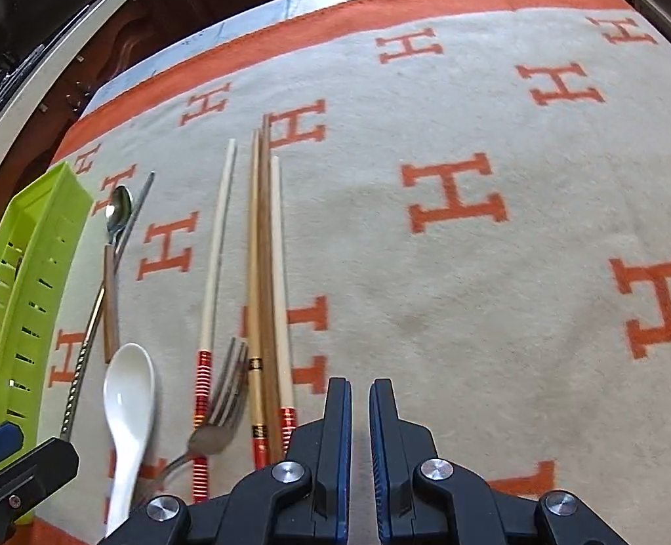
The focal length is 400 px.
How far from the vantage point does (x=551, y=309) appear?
0.148 metres

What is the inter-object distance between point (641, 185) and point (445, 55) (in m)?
0.159

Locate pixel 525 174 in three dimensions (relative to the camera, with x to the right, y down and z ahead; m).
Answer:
(0.094, -0.050, 0.181)

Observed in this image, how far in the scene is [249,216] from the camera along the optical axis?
0.745 feet

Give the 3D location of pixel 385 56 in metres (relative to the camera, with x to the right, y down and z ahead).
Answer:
(0.035, -0.159, 0.265)

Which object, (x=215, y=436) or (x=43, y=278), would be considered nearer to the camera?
(x=215, y=436)

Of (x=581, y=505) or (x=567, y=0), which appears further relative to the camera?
(x=567, y=0)

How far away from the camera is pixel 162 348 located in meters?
0.207

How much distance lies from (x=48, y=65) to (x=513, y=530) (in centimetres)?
71.6

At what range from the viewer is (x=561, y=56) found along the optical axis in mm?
214

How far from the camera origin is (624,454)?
110 mm

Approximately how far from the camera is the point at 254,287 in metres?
0.198

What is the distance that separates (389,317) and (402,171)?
82mm

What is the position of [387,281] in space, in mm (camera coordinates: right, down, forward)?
(23, 4, 179)

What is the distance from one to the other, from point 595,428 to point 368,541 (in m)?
0.097

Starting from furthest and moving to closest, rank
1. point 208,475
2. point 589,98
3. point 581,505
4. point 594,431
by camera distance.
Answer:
point 589,98, point 208,475, point 594,431, point 581,505

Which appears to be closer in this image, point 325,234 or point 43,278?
point 325,234

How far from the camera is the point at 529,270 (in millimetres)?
159

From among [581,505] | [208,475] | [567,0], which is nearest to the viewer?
[581,505]

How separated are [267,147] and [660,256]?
0.757ft

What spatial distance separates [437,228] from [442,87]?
0.109 meters

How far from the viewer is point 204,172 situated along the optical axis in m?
0.267

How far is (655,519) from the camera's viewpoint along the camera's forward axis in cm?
9.2
